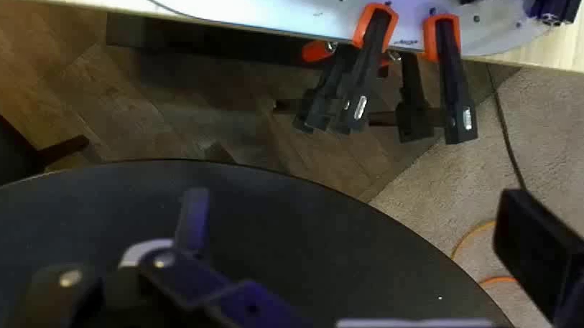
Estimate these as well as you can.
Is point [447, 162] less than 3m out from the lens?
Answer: Yes
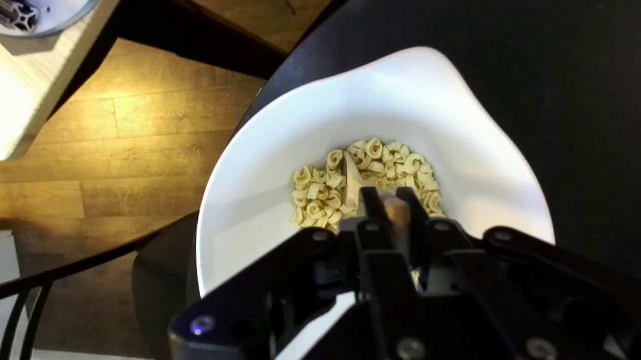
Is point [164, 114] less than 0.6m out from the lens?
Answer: No
